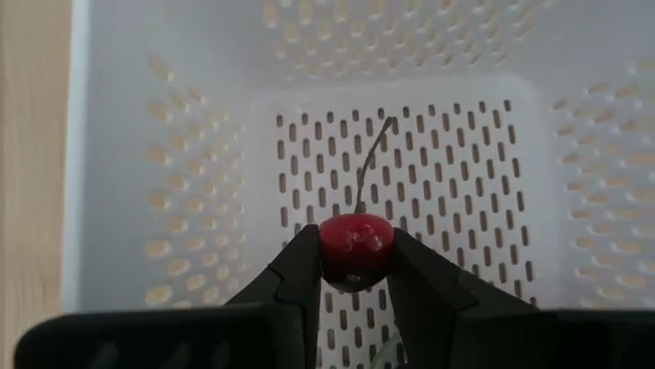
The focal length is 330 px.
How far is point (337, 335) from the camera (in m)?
0.134
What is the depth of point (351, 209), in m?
0.140
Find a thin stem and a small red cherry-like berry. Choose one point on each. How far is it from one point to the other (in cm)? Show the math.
Thin stem: at (367, 160), depth ~ 14.1 cm
Small red cherry-like berry: at (356, 244), depth ~ 8.9 cm
Difference across the image ~ 2.8 cm
Depth difference = 14.1 - 8.9 = 5.2 cm
Straight-line distance = sqrt(difference across the image**2 + depth difference**2) = sqrt(2.8**2 + 5.2**2) = 5.9 cm
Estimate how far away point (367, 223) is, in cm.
9.2
